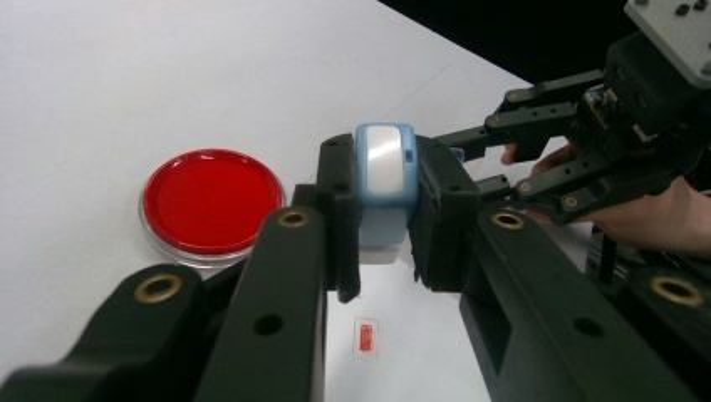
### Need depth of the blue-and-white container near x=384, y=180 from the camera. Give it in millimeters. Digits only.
99

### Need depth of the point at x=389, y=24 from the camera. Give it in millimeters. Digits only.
455

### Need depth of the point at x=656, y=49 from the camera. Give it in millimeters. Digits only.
160

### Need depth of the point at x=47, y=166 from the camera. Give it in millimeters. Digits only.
207

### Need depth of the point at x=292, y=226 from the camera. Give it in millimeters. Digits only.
76

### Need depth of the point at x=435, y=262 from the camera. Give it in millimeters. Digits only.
90

